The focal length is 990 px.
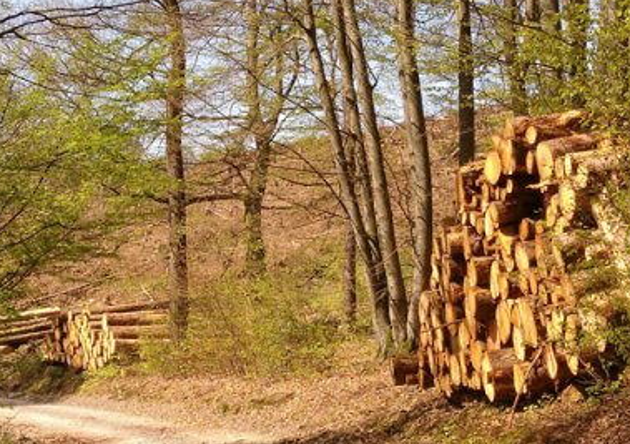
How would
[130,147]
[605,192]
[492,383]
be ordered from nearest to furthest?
[605,192] → [492,383] → [130,147]

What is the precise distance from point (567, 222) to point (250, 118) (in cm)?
1279

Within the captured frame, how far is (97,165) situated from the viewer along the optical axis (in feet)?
38.3

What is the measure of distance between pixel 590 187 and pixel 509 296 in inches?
81.3

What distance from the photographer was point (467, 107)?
16536 millimetres

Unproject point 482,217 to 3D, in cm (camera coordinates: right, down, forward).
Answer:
(189, -6, 1121)

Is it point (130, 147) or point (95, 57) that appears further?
point (130, 147)

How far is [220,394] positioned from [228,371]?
2066 millimetres

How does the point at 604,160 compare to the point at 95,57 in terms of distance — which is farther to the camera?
the point at 95,57

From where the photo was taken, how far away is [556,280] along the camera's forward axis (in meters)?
9.32

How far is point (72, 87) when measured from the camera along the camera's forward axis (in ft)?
37.4

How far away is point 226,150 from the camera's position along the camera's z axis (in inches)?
872

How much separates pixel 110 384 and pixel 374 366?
28.3 ft

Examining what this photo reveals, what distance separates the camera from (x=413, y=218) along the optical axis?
681 inches

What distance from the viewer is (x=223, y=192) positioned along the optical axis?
78.6ft

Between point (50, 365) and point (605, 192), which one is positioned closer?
point (605, 192)

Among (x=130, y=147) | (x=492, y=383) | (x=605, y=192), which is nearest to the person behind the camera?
(x=605, y=192)

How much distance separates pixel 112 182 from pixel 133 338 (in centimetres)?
1136

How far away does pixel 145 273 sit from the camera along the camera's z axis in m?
27.5

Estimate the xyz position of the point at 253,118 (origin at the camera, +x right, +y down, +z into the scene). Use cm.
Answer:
(-132, -220, 2109)

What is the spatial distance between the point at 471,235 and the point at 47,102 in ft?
17.1

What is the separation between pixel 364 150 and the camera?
55.4ft

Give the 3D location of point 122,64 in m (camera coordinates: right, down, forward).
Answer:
(-2.26, -1.85, 11.51)
